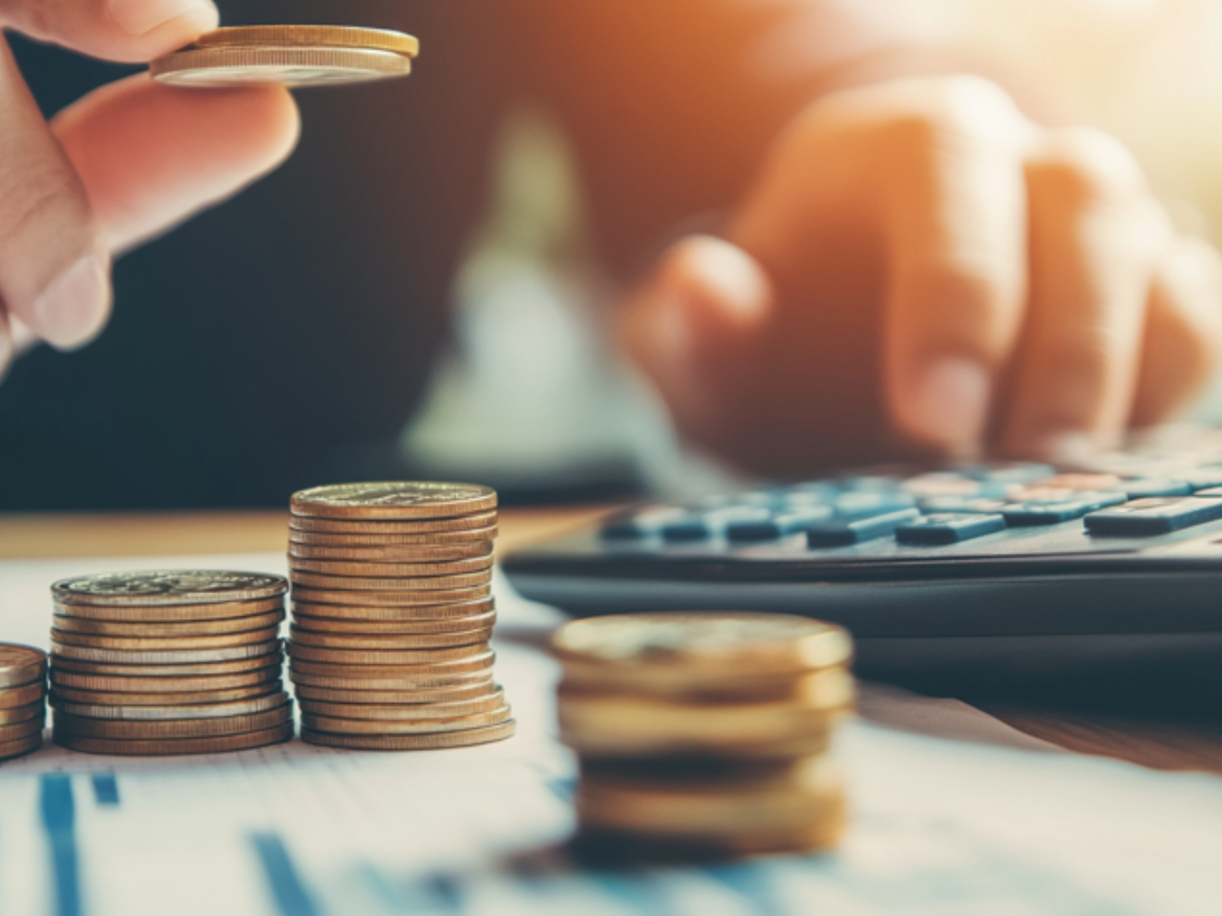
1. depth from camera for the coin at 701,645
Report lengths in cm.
15.4 cm.
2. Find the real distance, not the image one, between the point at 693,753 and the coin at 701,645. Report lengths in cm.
0.9 cm.
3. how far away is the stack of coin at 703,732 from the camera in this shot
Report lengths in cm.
14.9 cm.
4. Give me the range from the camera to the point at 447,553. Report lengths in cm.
19.0 cm.
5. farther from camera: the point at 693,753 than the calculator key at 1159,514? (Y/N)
N.
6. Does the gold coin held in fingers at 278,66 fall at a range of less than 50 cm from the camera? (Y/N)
Y.
